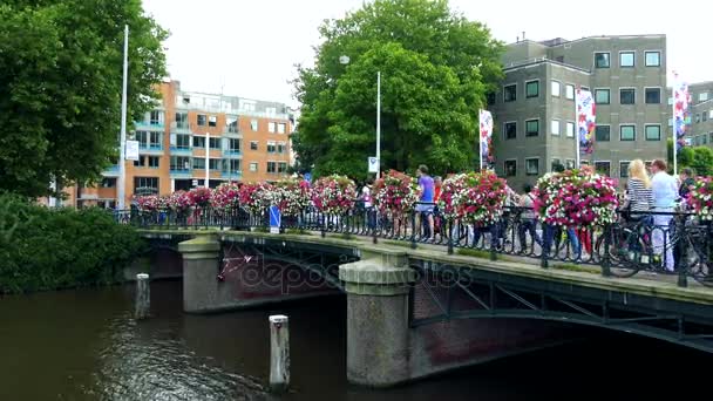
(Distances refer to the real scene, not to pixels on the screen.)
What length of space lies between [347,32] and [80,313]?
923 inches

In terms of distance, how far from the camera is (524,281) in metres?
9.64

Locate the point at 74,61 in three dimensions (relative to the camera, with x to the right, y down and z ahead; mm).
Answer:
(-11181, -5509, 24062)

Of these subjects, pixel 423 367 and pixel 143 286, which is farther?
pixel 143 286

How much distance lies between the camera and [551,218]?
8.88 m

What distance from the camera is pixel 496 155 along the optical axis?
45.5m

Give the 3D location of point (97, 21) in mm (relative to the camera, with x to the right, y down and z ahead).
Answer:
(-11942, -8260, 28031)

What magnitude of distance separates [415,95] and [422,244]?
778 inches

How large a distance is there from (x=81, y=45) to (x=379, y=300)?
63.6 feet

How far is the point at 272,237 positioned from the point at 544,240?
1010 cm

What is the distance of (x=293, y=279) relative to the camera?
76.9 feet

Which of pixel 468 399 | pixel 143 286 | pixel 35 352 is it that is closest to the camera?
pixel 468 399

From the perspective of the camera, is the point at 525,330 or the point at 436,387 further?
the point at 525,330

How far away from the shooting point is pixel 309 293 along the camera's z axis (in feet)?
78.2

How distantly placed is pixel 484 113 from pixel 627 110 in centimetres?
1902

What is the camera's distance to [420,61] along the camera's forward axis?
3231 centimetres

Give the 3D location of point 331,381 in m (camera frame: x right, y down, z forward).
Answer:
(-0.55, 3.94, 13.20)

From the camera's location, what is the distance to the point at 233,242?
20734mm

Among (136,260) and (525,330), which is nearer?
(525,330)

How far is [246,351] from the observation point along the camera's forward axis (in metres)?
16.0

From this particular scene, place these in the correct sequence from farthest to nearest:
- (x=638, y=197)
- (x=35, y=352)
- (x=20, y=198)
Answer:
(x=20, y=198) > (x=35, y=352) > (x=638, y=197)

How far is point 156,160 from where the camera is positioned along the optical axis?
68.1 m

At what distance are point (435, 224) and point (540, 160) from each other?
32.3 metres
